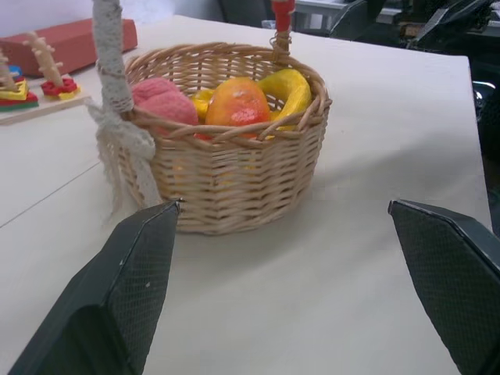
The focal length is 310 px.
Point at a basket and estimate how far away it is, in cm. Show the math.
Pixel: (237, 183)
Edge pixels: (111, 109), (321, 142)
Span in the image = √((321 − 111)² + (142 − 109)²) = 213 px
Physical span ≈ 15.7 cm
Depth = focal length × physical span / span in the image = 310 × 15.7 / 213 = 22.8 cm
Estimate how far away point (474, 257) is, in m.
0.065
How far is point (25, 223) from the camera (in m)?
0.271
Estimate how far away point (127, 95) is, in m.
0.207
